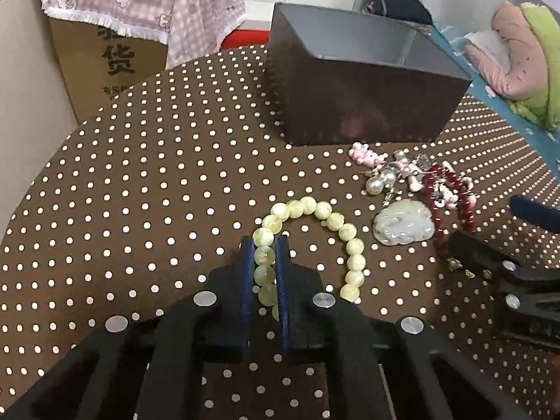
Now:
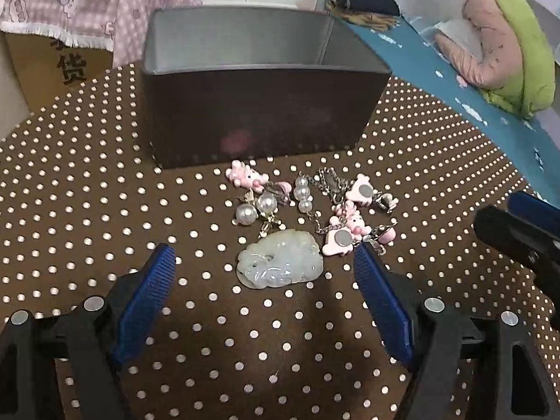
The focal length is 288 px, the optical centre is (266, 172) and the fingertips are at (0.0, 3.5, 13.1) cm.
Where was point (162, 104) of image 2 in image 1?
[307, 86]
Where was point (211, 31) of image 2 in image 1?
[326, 27]
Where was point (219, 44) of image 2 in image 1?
[334, 40]
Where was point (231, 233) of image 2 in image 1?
[363, 201]
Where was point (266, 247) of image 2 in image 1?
[394, 212]
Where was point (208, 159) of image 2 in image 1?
[329, 140]
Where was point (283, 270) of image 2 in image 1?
[409, 230]
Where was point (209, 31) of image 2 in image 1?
[325, 27]
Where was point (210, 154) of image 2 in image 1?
[331, 135]
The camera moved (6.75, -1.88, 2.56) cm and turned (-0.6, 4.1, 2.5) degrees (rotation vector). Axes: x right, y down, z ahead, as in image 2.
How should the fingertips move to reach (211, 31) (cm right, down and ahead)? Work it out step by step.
Match in image 1: (326, 27)
Lens distortion: too large to triangulate
Depth ≈ 19.7 cm
Right of the camera ≈ -4.2 cm
Down from the camera ≈ -10.8 cm
From the fingertips = (right, down, depth) - fingertips = (-4.2, -10.8, 19.7) - (0.0, 3.5, 13.1) = (-4.2, -14.3, 6.6) cm
Between the fingers? no
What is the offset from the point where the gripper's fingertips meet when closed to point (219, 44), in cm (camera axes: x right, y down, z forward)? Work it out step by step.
Match in image 1: (334, 40)
Lens distortion: too large to triangulate
Depth ≈ 20.8 cm
Right of the camera ≈ -3.7 cm
Down from the camera ≈ -10.1 cm
From the fingertips = (right, down, depth) - fingertips = (-3.7, -10.1, 20.8) - (0.0, 3.5, 13.1) = (-3.7, -13.6, 7.7) cm
Between the fingers? no
